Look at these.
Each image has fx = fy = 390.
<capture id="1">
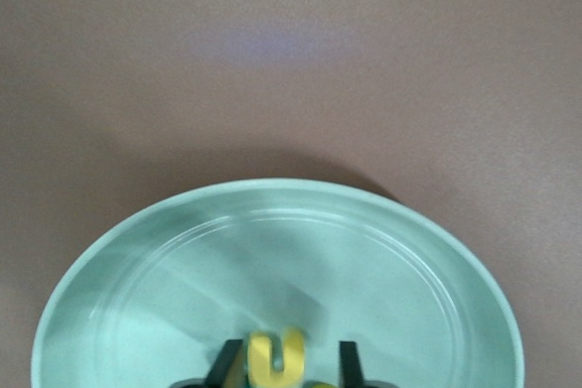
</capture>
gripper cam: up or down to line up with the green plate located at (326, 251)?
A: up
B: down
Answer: A
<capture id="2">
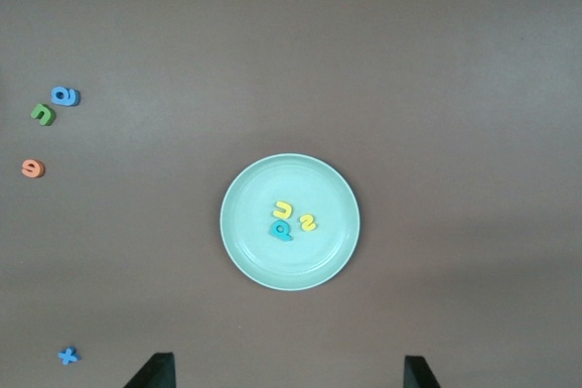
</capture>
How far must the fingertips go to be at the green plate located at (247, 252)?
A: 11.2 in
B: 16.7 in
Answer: B
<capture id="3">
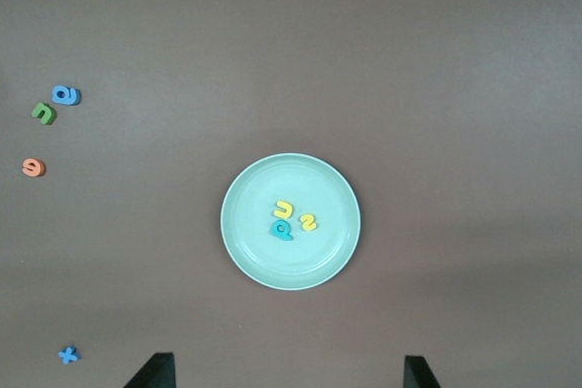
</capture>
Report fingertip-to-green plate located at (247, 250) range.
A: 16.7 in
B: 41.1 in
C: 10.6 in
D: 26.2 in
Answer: A
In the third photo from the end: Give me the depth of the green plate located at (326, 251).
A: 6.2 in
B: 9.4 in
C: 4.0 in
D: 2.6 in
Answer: A
